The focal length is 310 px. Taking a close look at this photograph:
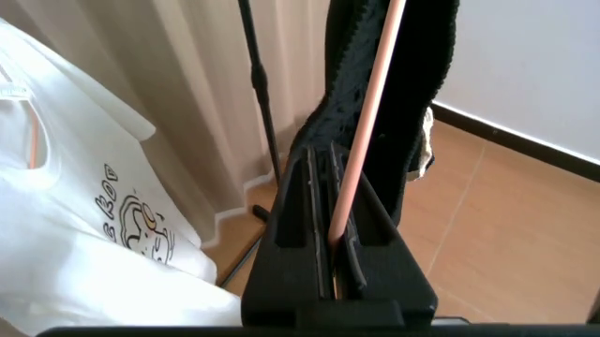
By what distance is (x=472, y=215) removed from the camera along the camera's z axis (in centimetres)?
131.5

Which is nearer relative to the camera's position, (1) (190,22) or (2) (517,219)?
(1) (190,22)

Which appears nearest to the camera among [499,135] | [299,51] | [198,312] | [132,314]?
[132,314]

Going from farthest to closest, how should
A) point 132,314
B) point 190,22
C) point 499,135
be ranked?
point 499,135
point 190,22
point 132,314

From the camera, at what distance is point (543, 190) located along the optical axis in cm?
135.1

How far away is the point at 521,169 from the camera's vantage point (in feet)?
4.686

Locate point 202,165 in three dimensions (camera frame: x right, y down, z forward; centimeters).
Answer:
(-32.9, -0.6, 106.0)

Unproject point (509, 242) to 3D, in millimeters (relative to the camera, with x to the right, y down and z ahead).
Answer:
(860, 310, 1225)

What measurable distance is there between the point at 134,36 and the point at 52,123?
0.340m

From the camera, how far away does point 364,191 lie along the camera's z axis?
0.101 meters

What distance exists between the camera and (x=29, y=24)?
0.485m

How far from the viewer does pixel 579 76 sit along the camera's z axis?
1.126 metres

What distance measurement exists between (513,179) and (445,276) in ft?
2.002

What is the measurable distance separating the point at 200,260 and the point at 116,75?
49.6 centimetres

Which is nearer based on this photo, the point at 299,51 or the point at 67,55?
the point at 67,55

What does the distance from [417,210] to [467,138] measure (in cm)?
53.1

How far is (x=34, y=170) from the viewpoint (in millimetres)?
305

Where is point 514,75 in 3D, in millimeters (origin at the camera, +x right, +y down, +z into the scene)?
(899, -381, 1255)

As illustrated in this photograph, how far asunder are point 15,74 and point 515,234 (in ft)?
5.133

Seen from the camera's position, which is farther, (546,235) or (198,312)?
(546,235)

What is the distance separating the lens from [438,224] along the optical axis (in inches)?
51.43

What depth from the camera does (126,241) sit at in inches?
18.72

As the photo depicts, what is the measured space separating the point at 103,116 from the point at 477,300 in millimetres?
1294
